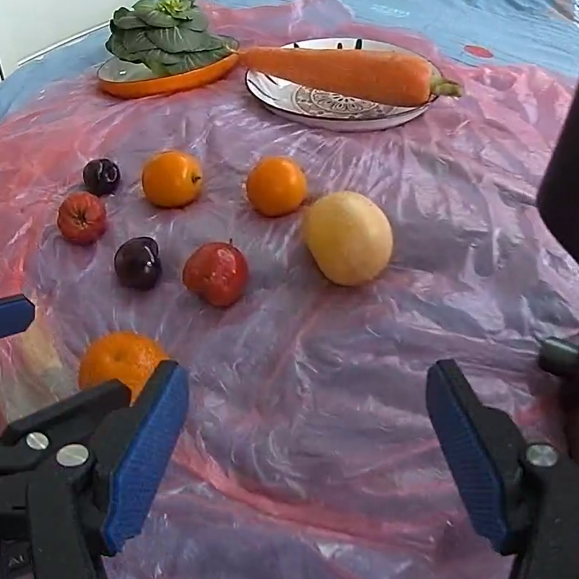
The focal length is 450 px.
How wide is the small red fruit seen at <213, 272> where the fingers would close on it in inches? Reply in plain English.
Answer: The physical width of the small red fruit seen at <213, 272> comes out to 1.3 inches.
